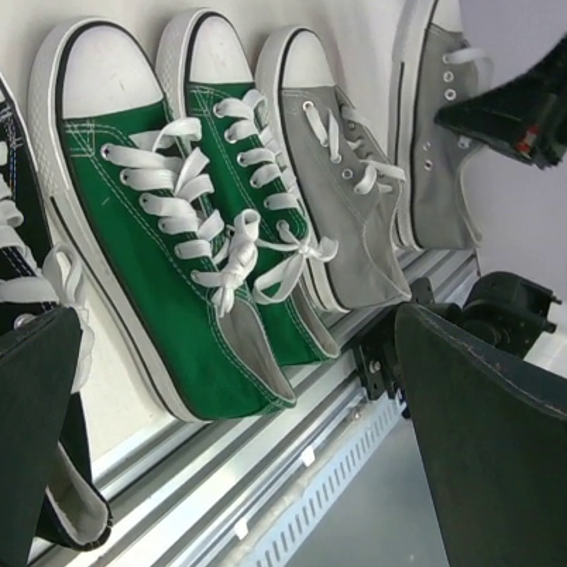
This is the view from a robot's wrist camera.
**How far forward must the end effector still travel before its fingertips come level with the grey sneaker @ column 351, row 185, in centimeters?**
25.5 centimeters.

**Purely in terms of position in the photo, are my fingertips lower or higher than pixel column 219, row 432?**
Higher.

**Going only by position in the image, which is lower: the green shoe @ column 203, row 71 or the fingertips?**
The fingertips.

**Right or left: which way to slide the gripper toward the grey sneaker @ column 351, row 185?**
Right.

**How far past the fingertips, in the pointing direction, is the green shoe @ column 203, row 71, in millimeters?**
240 millimeters.

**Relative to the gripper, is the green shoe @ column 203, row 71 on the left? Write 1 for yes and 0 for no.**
1

